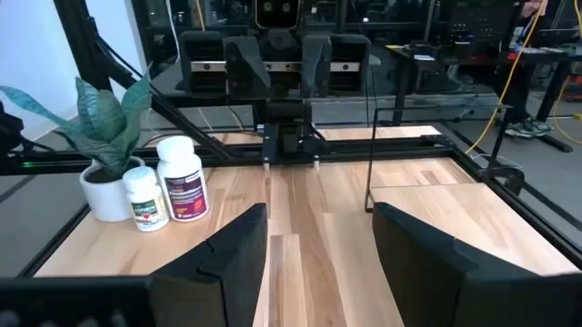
Give me the position of the larger white bottle, taking the gripper's closed fingertip point as the reference, in metres along the camera axes (x forward, y right, z down). -> [0.325, -0.183, -0.005]
